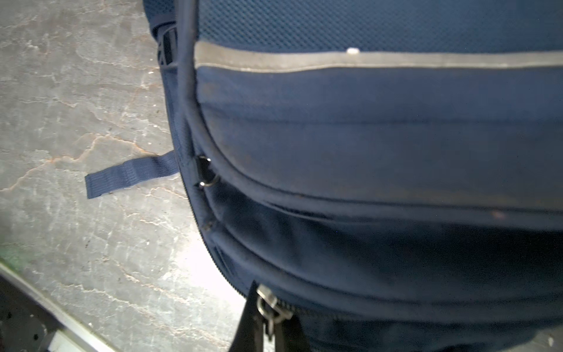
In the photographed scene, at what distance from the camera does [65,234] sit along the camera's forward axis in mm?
221

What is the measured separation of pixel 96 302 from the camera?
0.689ft

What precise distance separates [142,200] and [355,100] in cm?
22.4

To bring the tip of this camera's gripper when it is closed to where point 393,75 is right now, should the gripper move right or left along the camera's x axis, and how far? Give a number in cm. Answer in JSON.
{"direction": "right", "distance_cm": 5.0}

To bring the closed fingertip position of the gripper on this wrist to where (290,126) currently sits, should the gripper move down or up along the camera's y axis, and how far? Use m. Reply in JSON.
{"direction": "up", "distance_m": 0.069}

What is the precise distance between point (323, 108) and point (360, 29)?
0.036 meters

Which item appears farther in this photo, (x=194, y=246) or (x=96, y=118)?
(x=96, y=118)

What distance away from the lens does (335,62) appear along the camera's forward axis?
0.079 m

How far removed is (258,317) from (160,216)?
180mm

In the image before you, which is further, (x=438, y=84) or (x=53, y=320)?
(x=53, y=320)

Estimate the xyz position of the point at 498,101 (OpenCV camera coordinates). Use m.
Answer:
(0.091, -0.028, 0.079)

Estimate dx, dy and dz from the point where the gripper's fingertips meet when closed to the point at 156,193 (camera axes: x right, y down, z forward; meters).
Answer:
(-0.121, -0.033, 0.116)

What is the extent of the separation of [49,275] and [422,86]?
366 mm

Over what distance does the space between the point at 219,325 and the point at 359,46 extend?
233 millimetres

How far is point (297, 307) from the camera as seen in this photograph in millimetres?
77

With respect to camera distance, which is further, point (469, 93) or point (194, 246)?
point (194, 246)

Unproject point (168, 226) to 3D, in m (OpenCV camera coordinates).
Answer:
(-0.107, 0.049, 0.206)

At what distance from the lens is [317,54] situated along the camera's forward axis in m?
0.079

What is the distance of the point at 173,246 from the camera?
0.204 meters

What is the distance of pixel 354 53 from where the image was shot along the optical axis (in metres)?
0.080

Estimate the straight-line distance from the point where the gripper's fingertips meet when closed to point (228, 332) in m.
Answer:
0.138

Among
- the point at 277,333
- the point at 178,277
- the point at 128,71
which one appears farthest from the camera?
the point at 128,71

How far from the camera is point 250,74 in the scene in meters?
0.077

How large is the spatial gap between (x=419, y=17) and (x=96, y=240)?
1.024 ft

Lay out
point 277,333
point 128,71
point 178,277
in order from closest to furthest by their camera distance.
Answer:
point 277,333 → point 178,277 → point 128,71

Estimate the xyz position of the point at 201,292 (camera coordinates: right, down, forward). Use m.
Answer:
(-0.069, 0.109, 0.196)

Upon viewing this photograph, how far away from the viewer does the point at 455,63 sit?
3.16 inches
